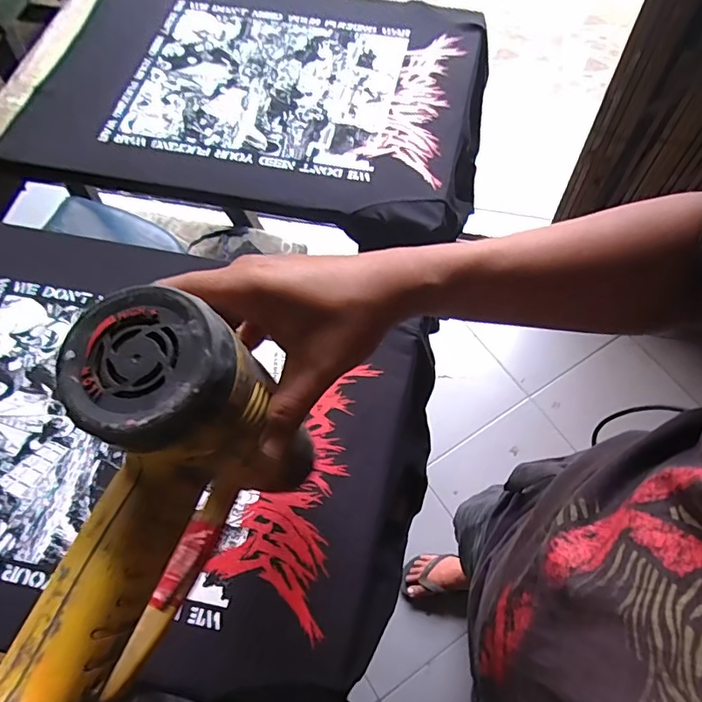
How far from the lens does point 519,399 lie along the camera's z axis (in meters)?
1.372

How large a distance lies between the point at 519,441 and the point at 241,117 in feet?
3.696

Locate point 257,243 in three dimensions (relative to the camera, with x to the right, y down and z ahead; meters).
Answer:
(-0.217, -0.251, 1.251)

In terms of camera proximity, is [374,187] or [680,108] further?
[680,108]

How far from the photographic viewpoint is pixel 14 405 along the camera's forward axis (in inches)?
19.51

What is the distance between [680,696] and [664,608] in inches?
1.35

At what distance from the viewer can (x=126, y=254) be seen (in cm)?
58.4

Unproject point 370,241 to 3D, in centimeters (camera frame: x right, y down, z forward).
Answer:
(2.5, -12.3, 58.8)

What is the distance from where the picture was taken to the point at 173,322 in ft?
0.712

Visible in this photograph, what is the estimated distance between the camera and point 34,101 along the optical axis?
0.693 meters

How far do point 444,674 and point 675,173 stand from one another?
1484 millimetres

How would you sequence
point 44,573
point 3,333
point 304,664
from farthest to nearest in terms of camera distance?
point 3,333 → point 44,573 → point 304,664

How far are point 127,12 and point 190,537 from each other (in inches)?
30.53

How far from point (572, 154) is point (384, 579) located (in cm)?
229.3

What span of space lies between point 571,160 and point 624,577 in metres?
2.412

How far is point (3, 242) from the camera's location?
1.960 feet

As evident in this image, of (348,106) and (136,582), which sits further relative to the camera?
(348,106)

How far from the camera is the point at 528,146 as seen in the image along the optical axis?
90.01 inches

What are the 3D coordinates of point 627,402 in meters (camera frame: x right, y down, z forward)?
(0.747, 0.140, 1.270)

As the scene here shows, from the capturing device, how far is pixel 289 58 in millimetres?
701

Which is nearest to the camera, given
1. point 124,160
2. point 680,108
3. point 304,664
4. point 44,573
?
point 304,664

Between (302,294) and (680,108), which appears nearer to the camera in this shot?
(302,294)

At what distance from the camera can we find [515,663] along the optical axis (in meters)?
0.265
